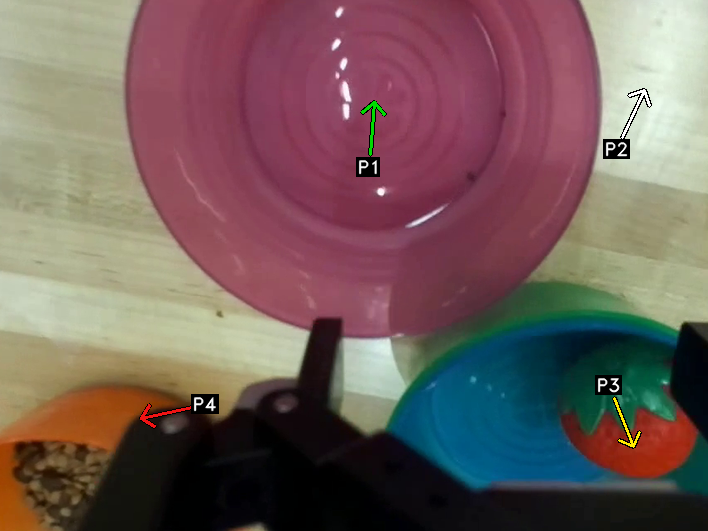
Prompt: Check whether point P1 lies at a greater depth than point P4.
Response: yes

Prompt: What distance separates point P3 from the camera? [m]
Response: about 0.18 meters

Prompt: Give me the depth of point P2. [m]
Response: about 0.19 meters

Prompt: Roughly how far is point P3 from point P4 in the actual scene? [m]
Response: about 0.14 meters

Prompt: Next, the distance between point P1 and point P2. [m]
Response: about 0.09 meters

